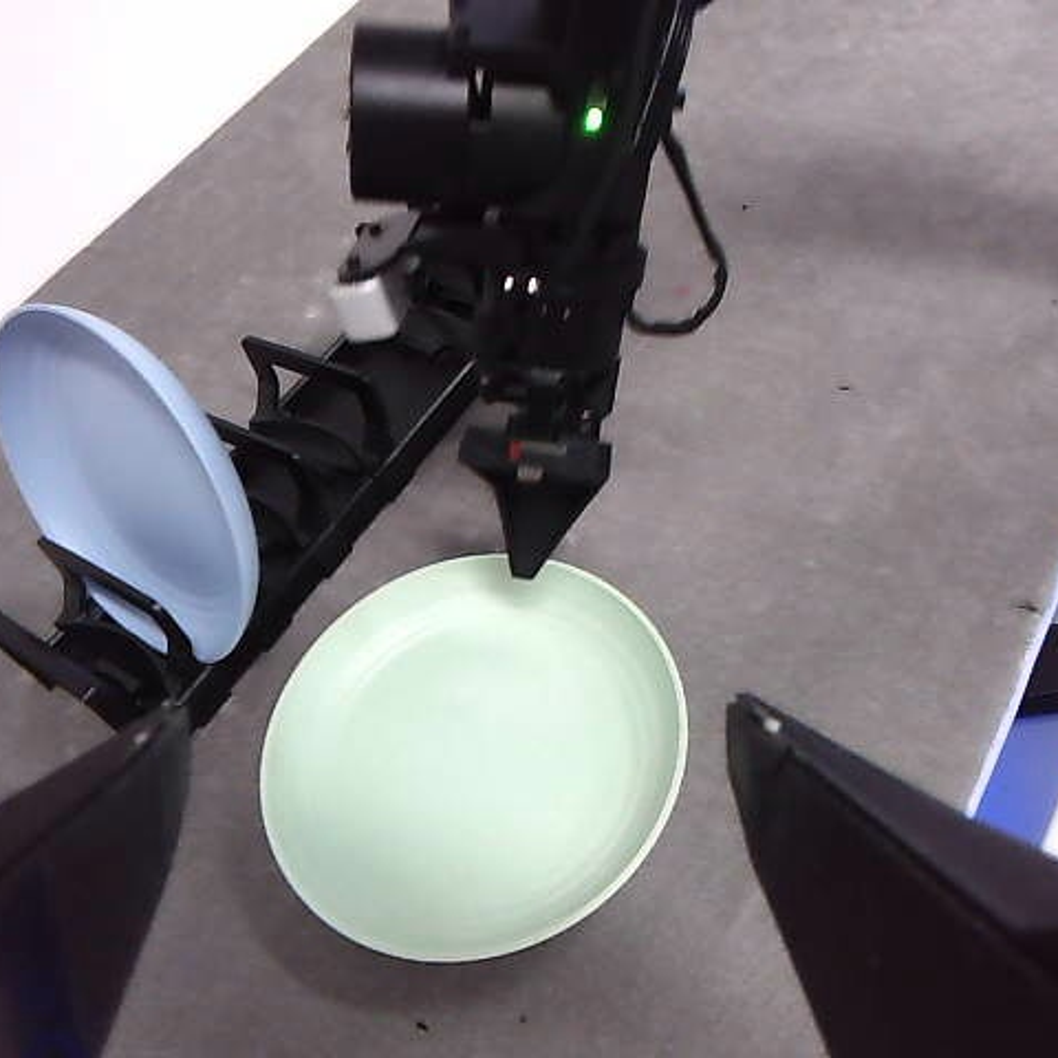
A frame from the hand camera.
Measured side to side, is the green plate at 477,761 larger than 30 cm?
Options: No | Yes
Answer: No
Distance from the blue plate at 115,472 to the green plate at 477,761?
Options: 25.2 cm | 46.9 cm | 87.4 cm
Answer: 25.2 cm
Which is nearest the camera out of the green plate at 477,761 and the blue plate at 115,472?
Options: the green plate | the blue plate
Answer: the green plate
